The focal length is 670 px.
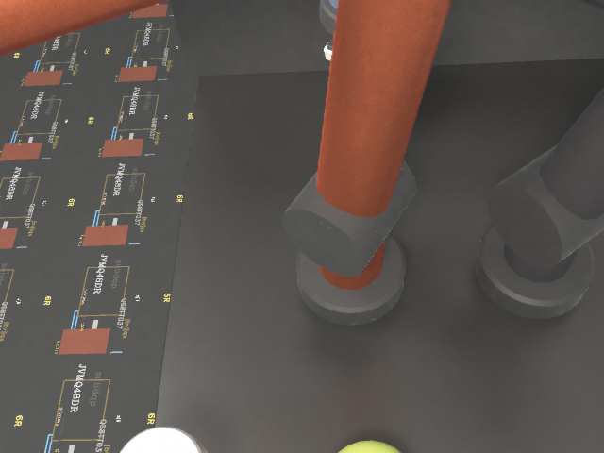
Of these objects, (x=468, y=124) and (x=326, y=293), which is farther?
(x=468, y=124)

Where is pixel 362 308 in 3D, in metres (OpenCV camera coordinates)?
(0.058, 0.078, 0.642)

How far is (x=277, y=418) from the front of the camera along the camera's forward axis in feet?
2.04

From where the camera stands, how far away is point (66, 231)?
5.832 ft

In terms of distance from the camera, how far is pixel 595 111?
0.46 meters

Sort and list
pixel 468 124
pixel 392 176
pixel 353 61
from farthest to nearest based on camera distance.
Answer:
1. pixel 468 124
2. pixel 392 176
3. pixel 353 61

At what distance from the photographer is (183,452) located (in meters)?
0.48

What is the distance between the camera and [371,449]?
53.5 cm

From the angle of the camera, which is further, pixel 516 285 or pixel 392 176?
pixel 516 285

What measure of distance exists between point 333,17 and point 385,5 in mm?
335

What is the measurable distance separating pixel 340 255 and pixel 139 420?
1.07m

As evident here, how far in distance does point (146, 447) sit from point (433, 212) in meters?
0.40

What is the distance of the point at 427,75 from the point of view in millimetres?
423

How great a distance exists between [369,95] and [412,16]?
0.221ft

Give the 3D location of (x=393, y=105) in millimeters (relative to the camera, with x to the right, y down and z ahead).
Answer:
(57, -76, 424)

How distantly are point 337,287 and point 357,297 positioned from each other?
2.2cm

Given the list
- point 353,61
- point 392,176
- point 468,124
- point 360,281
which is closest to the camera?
point 353,61

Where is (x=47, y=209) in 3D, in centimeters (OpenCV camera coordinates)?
(-68.9, -4.7, 182.3)

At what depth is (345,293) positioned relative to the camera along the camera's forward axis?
0.65 metres

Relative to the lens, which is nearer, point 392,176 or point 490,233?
point 392,176

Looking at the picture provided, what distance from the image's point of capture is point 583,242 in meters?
0.56

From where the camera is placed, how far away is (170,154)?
6.247 feet

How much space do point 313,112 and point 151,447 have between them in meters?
0.48
